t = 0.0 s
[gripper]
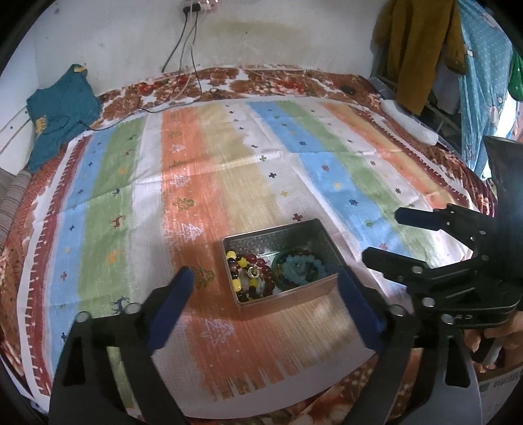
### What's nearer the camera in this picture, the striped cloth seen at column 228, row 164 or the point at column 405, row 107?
striped cloth seen at column 228, row 164

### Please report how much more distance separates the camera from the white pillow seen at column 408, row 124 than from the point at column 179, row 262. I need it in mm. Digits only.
507

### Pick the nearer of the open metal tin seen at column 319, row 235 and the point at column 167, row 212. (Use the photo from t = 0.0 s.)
open metal tin seen at column 319, row 235

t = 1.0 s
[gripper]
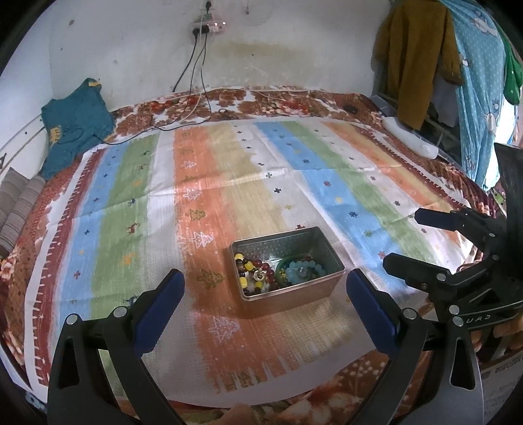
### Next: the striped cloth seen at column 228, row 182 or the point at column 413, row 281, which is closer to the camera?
point at column 413, row 281

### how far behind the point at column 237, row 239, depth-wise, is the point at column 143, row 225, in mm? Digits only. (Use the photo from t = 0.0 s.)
50

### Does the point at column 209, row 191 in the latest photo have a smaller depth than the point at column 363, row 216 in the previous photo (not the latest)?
No

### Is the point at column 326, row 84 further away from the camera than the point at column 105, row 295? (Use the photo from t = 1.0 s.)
Yes

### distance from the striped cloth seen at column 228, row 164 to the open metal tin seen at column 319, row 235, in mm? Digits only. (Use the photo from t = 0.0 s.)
262

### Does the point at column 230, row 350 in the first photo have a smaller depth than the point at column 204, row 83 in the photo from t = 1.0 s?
Yes

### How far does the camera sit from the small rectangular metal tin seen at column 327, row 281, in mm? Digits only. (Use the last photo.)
243

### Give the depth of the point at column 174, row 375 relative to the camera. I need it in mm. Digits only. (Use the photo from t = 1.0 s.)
170

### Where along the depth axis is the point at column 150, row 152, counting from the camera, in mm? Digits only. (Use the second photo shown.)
546

